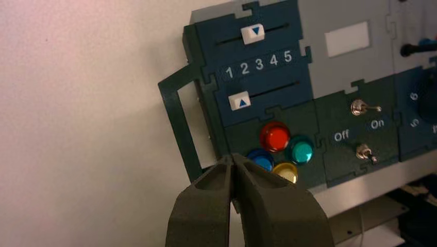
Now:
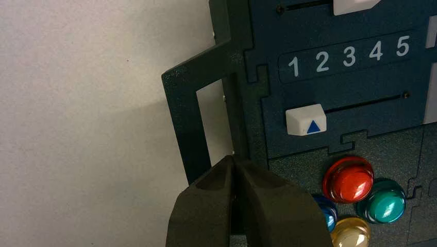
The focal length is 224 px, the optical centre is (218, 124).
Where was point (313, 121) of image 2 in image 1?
[241, 99]
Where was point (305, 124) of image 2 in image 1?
[238, 101]
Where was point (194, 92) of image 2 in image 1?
[176, 91]
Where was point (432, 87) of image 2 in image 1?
[311, 77]
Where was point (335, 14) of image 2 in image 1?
[245, 43]
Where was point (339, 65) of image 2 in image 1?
[254, 69]
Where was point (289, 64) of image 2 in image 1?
[226, 71]
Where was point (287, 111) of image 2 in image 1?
[229, 96]
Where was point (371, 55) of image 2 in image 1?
[271, 62]
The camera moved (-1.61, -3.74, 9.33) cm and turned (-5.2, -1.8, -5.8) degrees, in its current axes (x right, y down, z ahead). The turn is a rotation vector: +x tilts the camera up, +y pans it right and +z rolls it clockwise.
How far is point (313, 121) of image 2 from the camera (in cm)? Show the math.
Match in image 1: (241, 99)
Lens distortion: small
Corrected for the turn = (241, 99) rotated by (5.2, 1.8, 5.8) degrees = (252, 81)
Shift in x = 252 − 313 = -61 px
Pixels from centre = 252 − 218 = 34 px
Depth = (focal length × move right − pixels from centre × move ahead) ÷ shift = (224 × (-1.61) − 34 × 9.33) ÷ (-61) = (-360.64 − 317.22) ÷ (-61) = -677.86 ÷ (-61) = 11.1 cm
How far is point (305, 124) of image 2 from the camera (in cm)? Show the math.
Match in image 1: (238, 101)
Lens distortion: small
Corrected for the turn = (238, 101) rotated by (5.2, 1.8, 5.8) degrees = (249, 83)
Shift in x = 249 − 305 = -56 px
Pixels from centre = 249 − 218 = 31 px
Depth = (focal length × move right − pixels from centre × move ahead) ÷ shift = (224 × (-1.61) − 31 × 9.33) ÷ (-56) = (-360.64 − 289.23) ÷ (-56) = -649.87 ÷ (-56) = 11.6 cm
